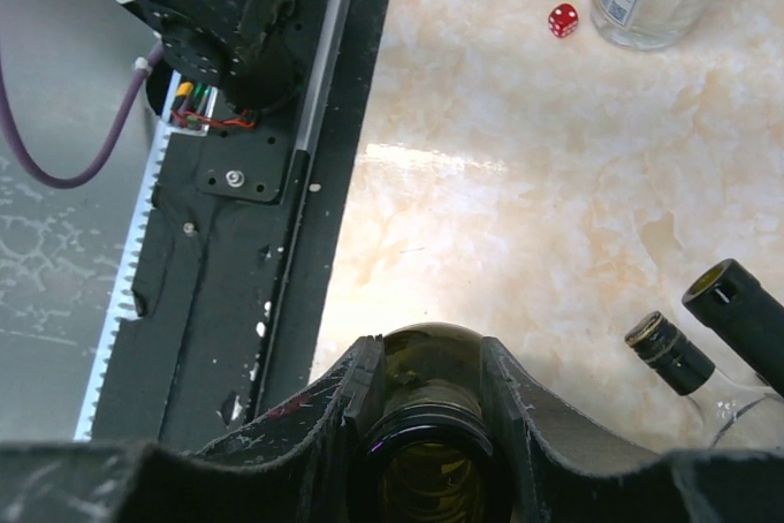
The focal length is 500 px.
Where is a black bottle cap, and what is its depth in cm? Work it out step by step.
Position in the image: (669, 354)
Edges: (639, 323), (702, 384)
Size in the image = √((702 - 639)² + (384 - 323)²) = 88 px
Real size ≈ 5.1 cm
Distance = focal length × real size / size in the image = 500 × 5.1 / 88 = 29.0 cm
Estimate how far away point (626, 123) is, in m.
0.390
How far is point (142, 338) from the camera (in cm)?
38.1
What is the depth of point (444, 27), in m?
0.412
